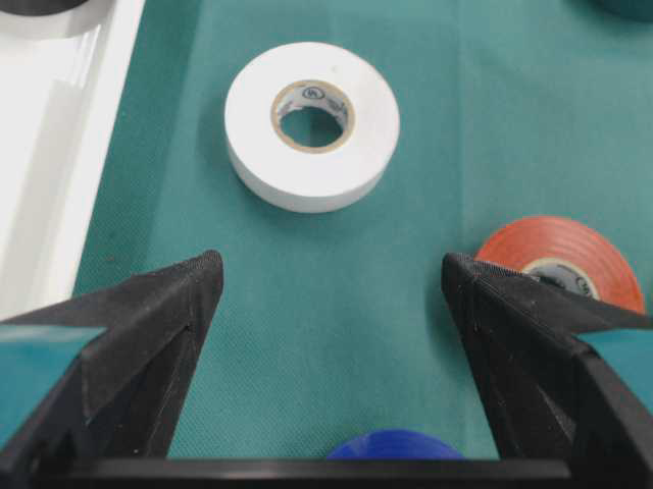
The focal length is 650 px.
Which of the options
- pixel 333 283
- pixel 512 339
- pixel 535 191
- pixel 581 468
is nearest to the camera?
pixel 581 468

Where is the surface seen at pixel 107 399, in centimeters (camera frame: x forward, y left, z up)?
(10.7, 3.4, -2.7)

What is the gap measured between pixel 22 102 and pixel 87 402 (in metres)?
0.222

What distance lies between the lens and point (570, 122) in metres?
0.312

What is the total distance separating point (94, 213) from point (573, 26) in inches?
9.94

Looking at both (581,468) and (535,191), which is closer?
(581,468)

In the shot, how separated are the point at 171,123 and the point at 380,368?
139mm

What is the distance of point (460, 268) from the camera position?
15.5cm

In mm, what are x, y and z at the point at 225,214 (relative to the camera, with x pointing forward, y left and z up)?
(276, 38, 11)

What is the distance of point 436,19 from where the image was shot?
323 millimetres

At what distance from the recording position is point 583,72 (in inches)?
12.70

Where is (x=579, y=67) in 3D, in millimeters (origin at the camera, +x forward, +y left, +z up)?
(323, -132, 86)

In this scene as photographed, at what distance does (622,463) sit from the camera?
82mm

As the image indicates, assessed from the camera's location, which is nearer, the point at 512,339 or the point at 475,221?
the point at 512,339

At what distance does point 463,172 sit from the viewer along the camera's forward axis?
11.67 inches

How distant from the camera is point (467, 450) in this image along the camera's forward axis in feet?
0.833

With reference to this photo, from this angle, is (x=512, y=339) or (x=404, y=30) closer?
(x=512, y=339)

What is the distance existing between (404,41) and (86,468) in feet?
0.874

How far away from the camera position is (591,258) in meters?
0.268

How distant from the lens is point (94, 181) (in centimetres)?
23.2

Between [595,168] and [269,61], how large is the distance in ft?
0.523

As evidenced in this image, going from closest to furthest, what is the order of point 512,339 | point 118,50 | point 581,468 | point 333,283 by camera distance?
1. point 581,468
2. point 512,339
3. point 118,50
4. point 333,283
